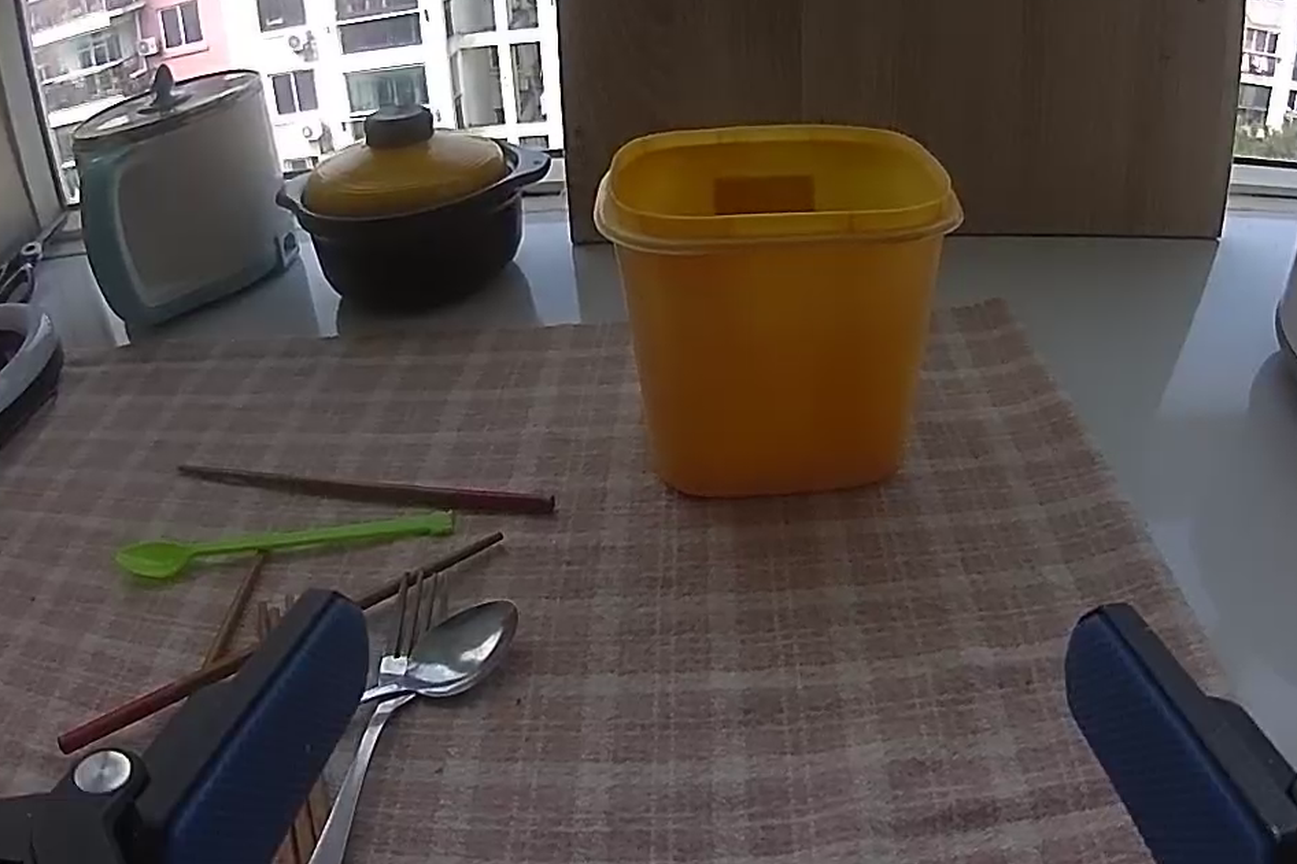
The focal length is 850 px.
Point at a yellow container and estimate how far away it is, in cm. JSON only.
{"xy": [775, 255], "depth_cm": 30.9}
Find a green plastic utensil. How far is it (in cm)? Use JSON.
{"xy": [151, 558], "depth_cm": 33.4}
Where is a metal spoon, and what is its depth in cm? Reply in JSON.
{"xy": [464, 652], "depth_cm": 29.7}
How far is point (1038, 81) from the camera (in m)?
0.588
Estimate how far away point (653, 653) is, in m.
0.312
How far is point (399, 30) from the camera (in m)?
0.681
